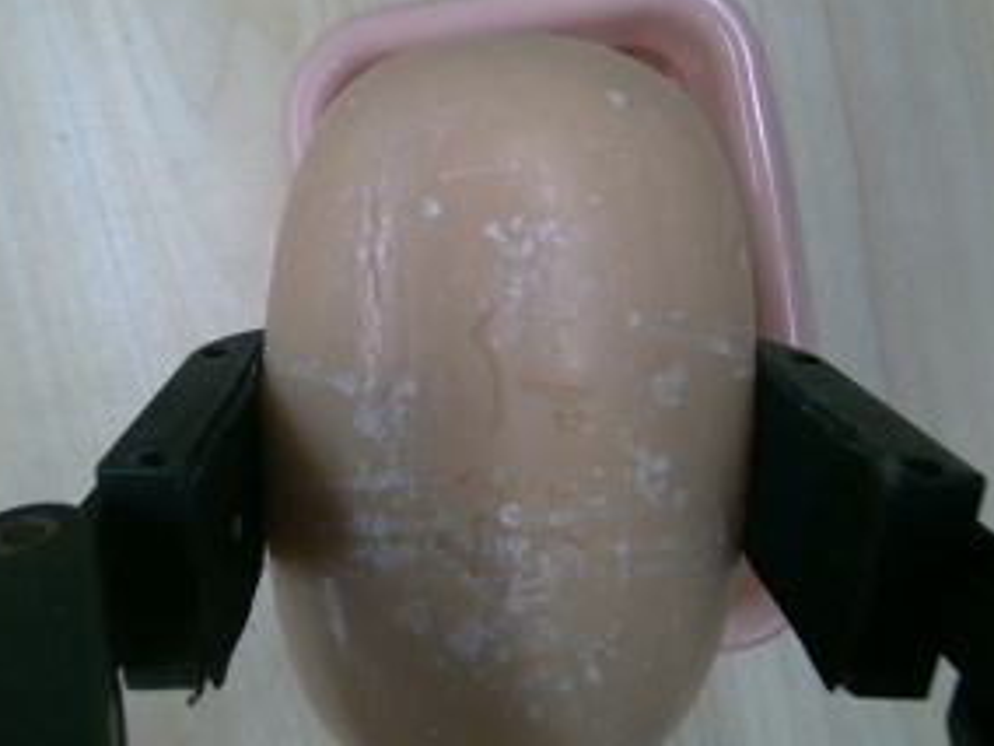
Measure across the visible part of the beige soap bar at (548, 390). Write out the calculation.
Actual size: about 4.8 cm
Edge pixels: (267, 390), (750, 390)
Size in the image = 750 - 267 = 483 px
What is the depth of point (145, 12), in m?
0.16
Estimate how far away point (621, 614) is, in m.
0.07
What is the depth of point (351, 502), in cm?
7.1
